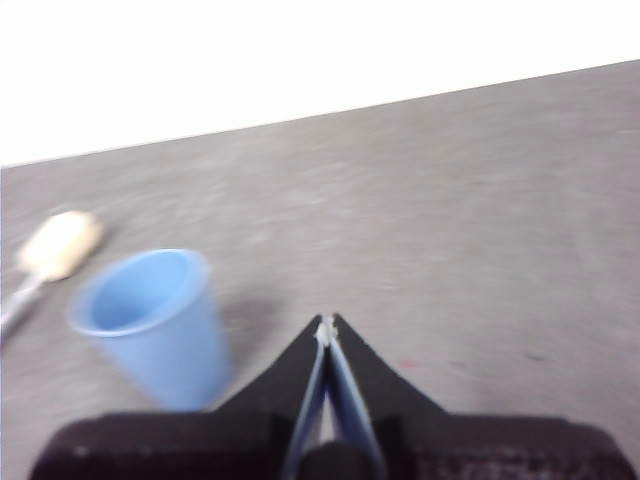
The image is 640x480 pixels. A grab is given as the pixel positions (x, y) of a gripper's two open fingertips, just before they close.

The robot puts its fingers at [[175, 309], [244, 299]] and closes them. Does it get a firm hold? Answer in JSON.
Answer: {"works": true}

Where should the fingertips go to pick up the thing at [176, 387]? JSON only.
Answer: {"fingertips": [[99, 362], [208, 278]]}

